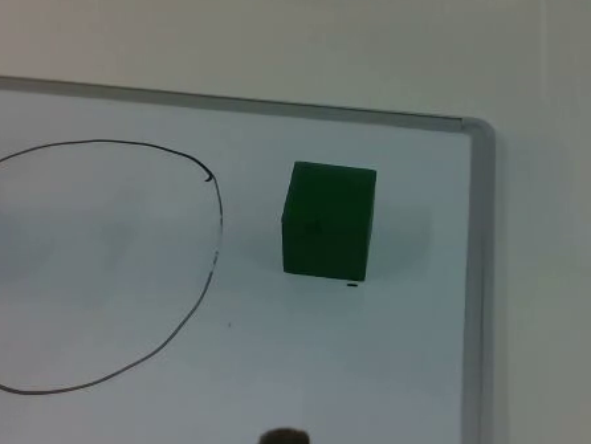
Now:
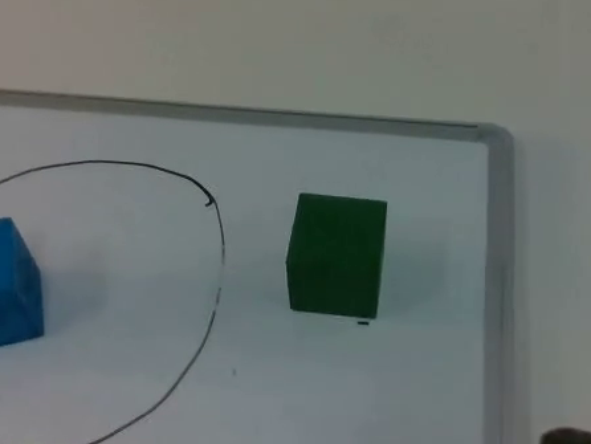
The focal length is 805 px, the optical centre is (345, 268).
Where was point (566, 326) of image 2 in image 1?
[543, 292]
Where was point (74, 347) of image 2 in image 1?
[77, 301]
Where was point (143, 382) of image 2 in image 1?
[142, 332]
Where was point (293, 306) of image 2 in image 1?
[286, 268]
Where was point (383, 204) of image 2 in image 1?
[373, 173]
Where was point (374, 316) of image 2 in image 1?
[362, 278]
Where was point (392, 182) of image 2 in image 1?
[381, 164]
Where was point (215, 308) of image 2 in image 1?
[212, 269]
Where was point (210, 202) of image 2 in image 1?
[209, 178]
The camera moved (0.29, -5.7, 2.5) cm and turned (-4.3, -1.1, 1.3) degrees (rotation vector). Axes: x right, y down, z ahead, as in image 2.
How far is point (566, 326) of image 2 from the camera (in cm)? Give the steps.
Match in image 1: (543, 292)
Lens distortion: small
With the camera's turn undone = (543, 292) rotated by (4.3, 1.1, -1.3) degrees = (559, 227)
Parallax in y = 227 − 326 = -99 px
Pixels from centre = 227 − 268 = -41 px
Depth = (focal length × move down − pixels from centre × move ahead) ÷ parallax = (805 × (-5.7) − (-41) × 2.5) ÷ (-99) = (-4588.5 − (-102.5)) ÷ (-99) = -4486 ÷ (-99) = 45.3 cm
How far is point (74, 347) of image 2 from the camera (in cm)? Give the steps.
Match in image 1: (77, 301)
Lens distortion: small
With the camera's turn undone = (77, 301) rotated by (4.3, 1.1, -1.3) degrees = (94, 246)
Parallax in y = 246 − 347 = -101 px
Pixels from centre = 246 − 268 = -22 px
Depth = (focal length × move down − pixels from centre × move ahead) ÷ parallax = (805 × (-5.7) − (-22) × 2.5) ÷ (-101) = (-4588.5 − (-55)) ÷ (-101) = -4533.5 ÷ (-101) = 44.9 cm
